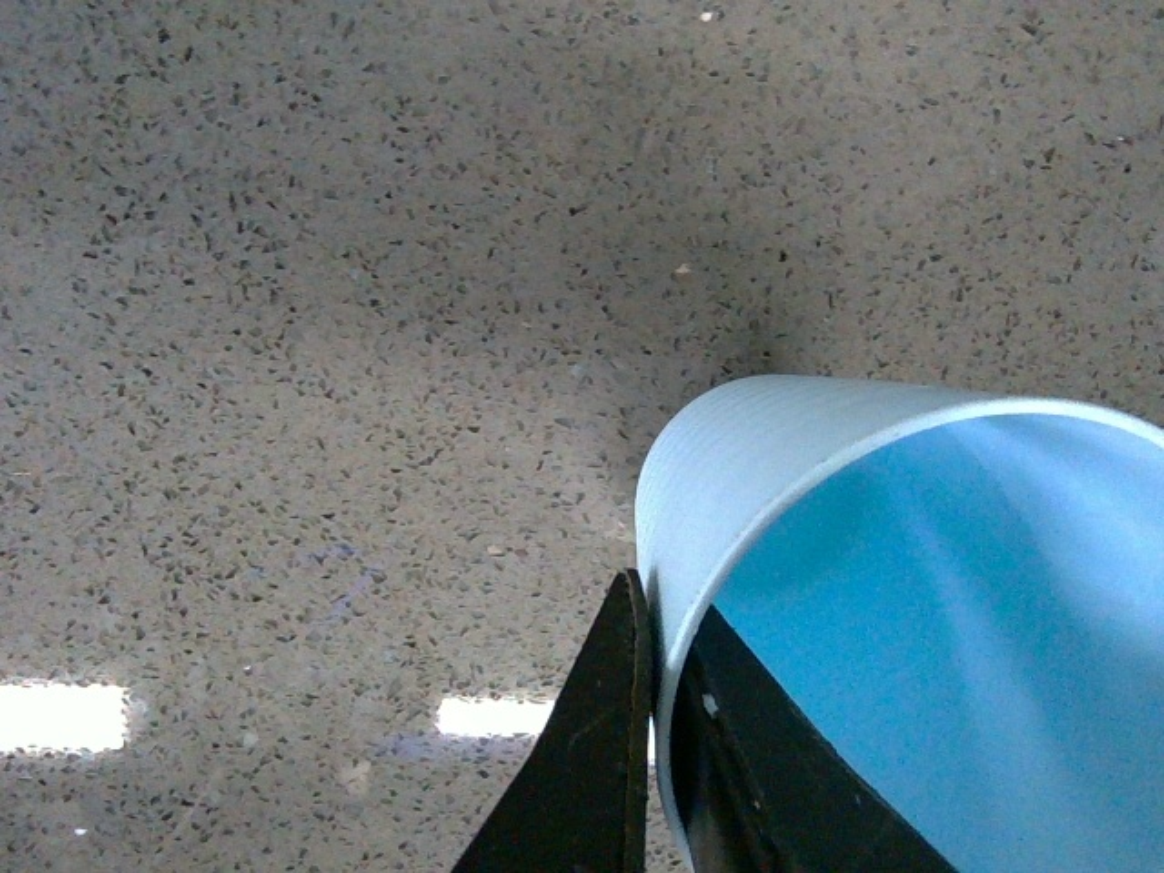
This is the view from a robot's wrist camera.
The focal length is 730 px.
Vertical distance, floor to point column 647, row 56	0.0 cm
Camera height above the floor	18.0 cm
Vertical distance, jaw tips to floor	8.4 cm
